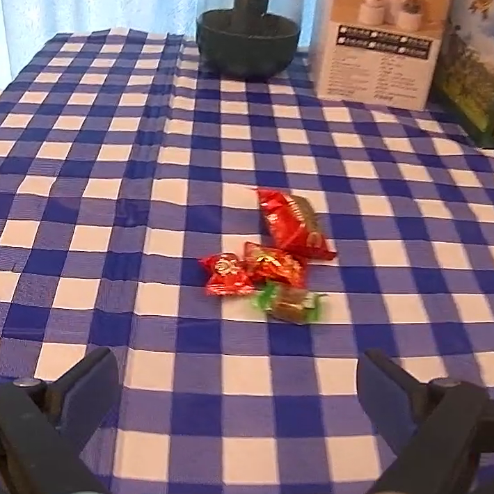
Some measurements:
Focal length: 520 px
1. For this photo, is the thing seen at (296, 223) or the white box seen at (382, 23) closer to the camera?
thing seen at (296, 223)
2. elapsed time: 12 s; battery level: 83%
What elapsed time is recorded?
The recorded elapsed time is 12 seconds.
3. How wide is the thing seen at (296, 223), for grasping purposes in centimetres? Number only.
3.8
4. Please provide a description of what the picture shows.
A gripper is positioned over a table with a blue and white checked cloth, on which lie several small items in shiny red and green wrappers, with a dark green container and boxes in the background.
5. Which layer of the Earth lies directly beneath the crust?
The mantle lies directly beneath the Earth's crust.
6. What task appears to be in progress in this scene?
Picking up wrapped sweets
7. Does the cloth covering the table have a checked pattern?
Yes, it does
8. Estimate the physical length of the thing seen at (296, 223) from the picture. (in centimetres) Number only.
5.9
